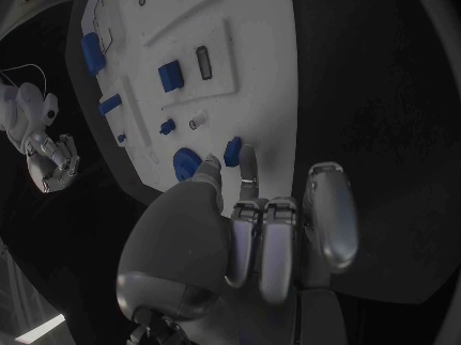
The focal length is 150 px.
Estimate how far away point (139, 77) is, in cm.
16.8
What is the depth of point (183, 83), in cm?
13.3
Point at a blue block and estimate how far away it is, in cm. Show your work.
Location: (170, 74)
Opposite edges: (168, 64), (175, 89)
Size in the image = √((175 − 168)² + (89 − 64)²) = 26 px
Actual size ≈ 2.1 cm
Distance = focal length × actual size ÷ size in the image = 150 × 2.1 ÷ 26 = 12.1 cm
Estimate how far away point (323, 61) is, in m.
0.077
